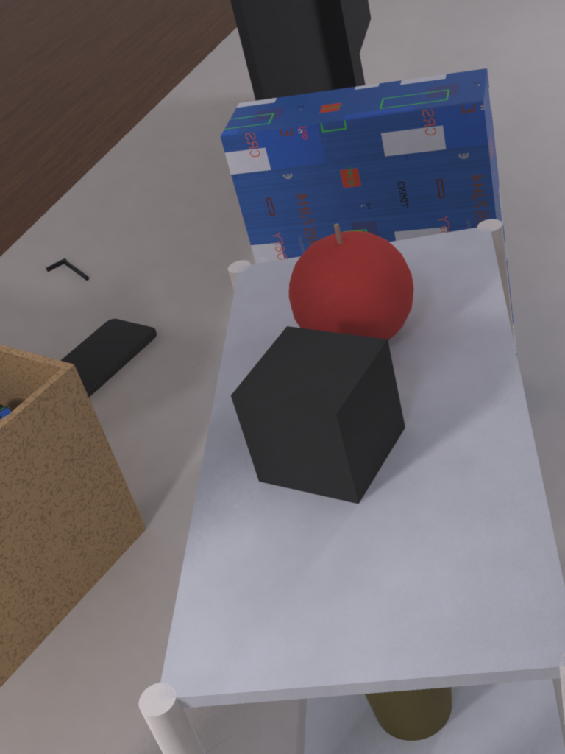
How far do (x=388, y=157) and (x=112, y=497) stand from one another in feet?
1.08

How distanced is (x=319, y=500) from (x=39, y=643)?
0.38 meters

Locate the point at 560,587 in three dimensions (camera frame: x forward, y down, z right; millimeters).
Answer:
(368, 78, 104)

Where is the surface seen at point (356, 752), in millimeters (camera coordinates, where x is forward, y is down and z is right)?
(595, 226, 45)

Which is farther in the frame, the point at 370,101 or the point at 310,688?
the point at 370,101

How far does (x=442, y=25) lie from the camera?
1575mm

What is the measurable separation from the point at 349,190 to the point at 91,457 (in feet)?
0.90

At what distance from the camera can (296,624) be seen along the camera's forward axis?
382 mm

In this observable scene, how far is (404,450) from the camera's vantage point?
1.465 feet

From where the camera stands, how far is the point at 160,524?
2.633 feet

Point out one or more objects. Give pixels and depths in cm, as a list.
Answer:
- block (321,412): 40.0 cm

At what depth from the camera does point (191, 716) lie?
65.0 cm

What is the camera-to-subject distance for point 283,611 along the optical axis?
1.274 ft

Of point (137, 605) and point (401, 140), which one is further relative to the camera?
point (137, 605)

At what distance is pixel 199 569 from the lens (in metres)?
0.42

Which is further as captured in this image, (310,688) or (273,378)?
(273,378)

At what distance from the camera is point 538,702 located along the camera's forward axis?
594mm

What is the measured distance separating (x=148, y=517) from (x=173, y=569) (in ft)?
0.22
